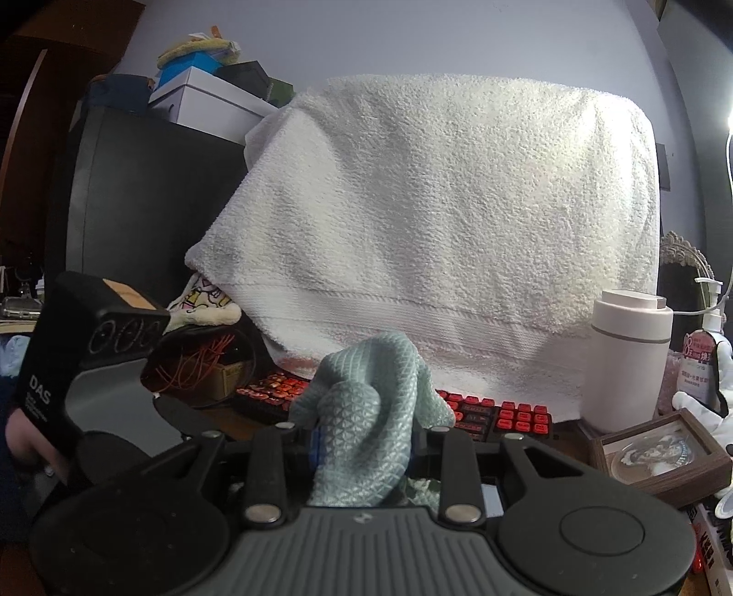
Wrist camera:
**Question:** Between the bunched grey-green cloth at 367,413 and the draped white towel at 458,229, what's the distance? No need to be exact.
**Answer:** About 30 cm

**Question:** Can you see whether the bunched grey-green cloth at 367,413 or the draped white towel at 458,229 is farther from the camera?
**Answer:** The draped white towel

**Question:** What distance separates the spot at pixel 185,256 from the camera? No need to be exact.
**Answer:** About 41 cm

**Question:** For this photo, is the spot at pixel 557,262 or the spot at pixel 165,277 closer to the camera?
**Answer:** The spot at pixel 557,262

